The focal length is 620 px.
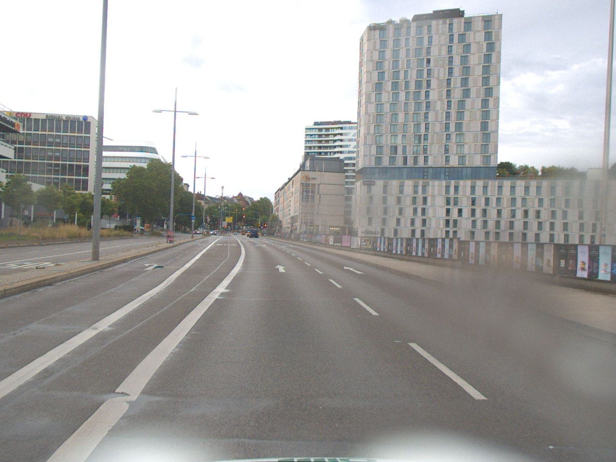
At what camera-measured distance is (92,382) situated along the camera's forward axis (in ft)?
21.2

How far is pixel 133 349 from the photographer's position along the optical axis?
8307 mm

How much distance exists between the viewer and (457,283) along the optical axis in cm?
1917

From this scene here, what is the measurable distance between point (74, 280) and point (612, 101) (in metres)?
16.4

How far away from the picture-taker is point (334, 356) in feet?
26.3

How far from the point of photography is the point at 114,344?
864cm

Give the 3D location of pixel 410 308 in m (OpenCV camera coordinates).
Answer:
(2.23, 1.61, 13.58)

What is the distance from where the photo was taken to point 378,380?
22.4 feet

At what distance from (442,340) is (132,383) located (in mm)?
4951

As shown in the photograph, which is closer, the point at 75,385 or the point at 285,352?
the point at 75,385

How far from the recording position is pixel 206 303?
13589mm

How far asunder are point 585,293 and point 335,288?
22.0ft

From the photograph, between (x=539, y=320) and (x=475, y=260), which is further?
(x=475, y=260)

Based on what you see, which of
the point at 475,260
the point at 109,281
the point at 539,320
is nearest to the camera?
the point at 539,320

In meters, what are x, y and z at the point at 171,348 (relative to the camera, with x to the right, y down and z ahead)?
(-1.83, 1.50, 8.28)

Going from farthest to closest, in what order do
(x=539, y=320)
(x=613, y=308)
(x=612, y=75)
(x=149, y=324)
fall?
(x=612, y=75) → (x=613, y=308) → (x=539, y=320) → (x=149, y=324)

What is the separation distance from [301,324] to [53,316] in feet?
15.0

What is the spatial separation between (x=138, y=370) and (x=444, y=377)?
11.4 feet

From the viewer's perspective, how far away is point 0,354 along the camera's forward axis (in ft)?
25.7

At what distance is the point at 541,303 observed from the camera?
13852 mm

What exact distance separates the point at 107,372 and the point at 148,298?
7.87 meters

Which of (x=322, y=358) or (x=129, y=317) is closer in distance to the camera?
(x=322, y=358)

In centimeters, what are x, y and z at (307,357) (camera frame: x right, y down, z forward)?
(-1, 154, 797)
